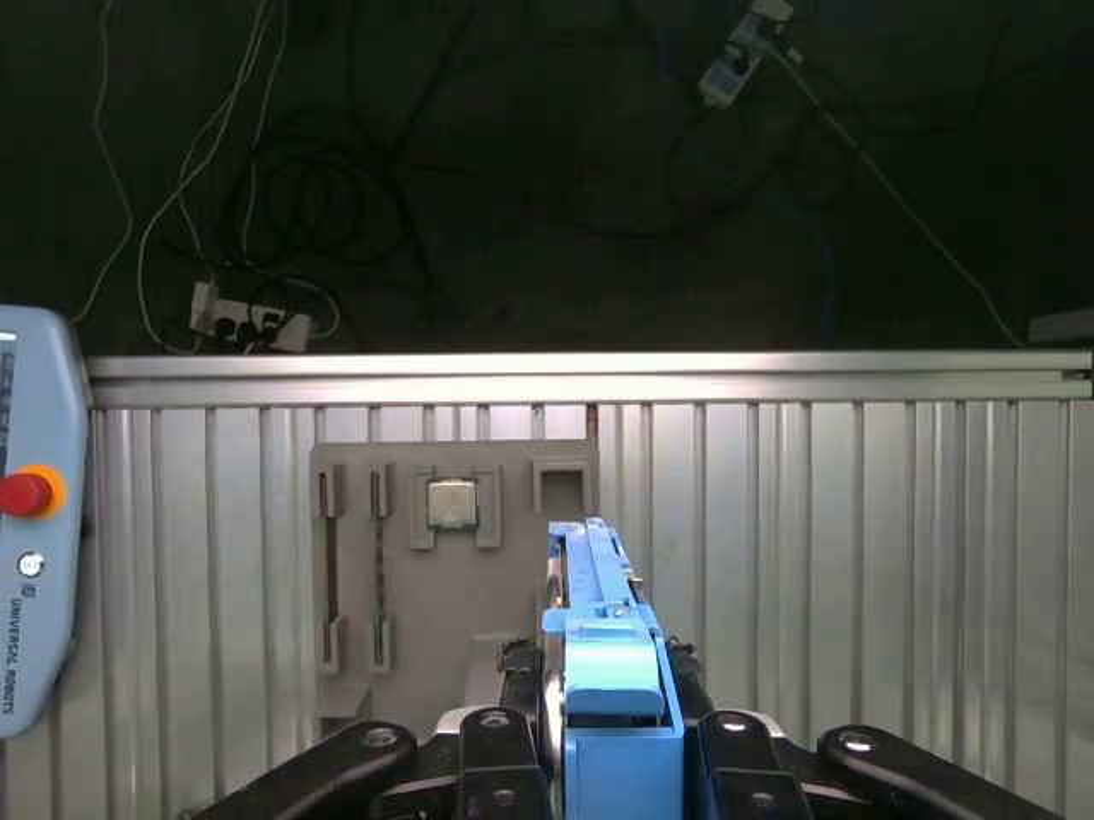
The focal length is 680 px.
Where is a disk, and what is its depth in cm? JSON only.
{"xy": [590, 598], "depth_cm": 15.4}
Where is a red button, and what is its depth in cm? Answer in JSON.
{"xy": [26, 496], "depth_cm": 43.5}
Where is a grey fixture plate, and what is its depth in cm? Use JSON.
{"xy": [453, 566], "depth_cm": 48.5}
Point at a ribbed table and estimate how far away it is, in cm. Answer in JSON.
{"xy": [855, 566], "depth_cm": 50.5}
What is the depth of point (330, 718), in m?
0.452
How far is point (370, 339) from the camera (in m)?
1.318
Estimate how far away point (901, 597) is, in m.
0.506
